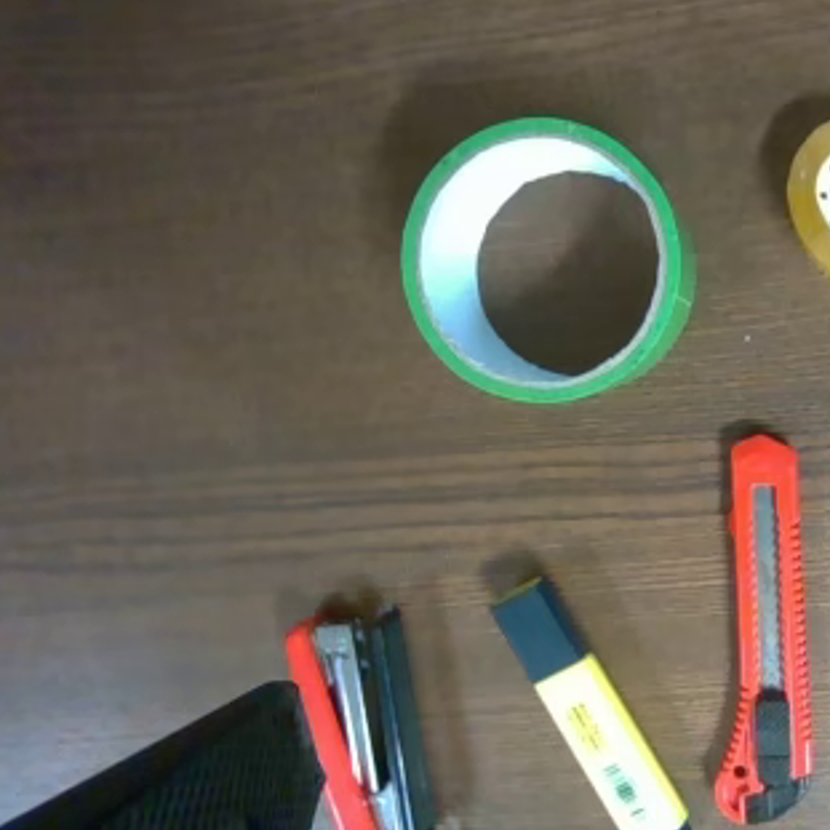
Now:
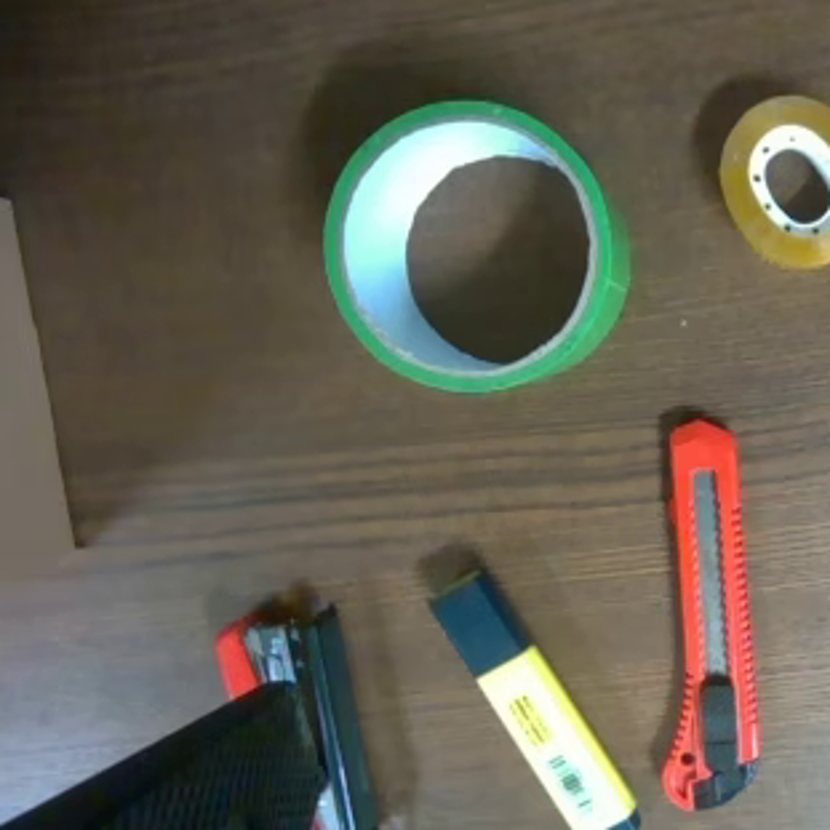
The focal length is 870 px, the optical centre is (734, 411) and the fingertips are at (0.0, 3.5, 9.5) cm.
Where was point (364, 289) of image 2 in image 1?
[438, 300]
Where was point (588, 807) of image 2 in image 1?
[641, 816]
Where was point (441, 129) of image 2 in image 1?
[516, 145]
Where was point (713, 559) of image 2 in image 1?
[771, 573]
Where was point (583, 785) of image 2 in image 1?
[636, 794]
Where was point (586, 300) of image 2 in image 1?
[654, 315]
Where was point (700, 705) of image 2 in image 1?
[754, 719]
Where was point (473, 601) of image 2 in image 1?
[534, 608]
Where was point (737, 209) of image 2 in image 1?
[804, 226]
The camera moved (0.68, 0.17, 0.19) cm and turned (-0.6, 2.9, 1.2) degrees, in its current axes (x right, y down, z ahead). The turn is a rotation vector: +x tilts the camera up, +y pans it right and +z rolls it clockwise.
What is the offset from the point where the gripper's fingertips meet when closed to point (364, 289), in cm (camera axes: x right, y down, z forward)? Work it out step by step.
Same point in image 1: (438, 300)
Lens distortion: small, but the point shifts too little to triangulate reliably
Estimated depth ≈ 27.6 cm
Right of the camera = (x - centre x) × depth / focal length = (364 - 734) × 27.6 / 870 = -11.7 cm
Down from the camera = (y - centre y) × depth / focal length = (289 - 411) × 27.6 / 870 = -3.9 cm
From the fingertips = (right, down, depth) - fingertips = (-11.7, -3.9, 27.6) - (0.0, 3.5, 9.5) = (-11.7, -7.4, 18.1) cm
If I closed now, would that point be between the fingertips? no
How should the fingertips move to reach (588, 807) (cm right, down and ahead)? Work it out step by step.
Same point in image 1: (641, 816)
Lens distortion: small, but the point shifts too little to triangulate reliably
Estimated depth ≈ 32.3 cm
Right of the camera = (x - centre x) × depth / focal length = (588 - 734) × 32.3 / 870 = -5.4 cm
Down from the camera = (y - centre y) × depth / focal length = (807 - 411) × 32.3 / 870 = 14.7 cm
From the fingertips = (right, down, depth) - fingertips = (-5.4, 14.7, 32.3) - (0.0, 3.5, 9.5) = (-5.4, 11.2, 22.8) cm
If I closed now, would that point be between the fingertips? no
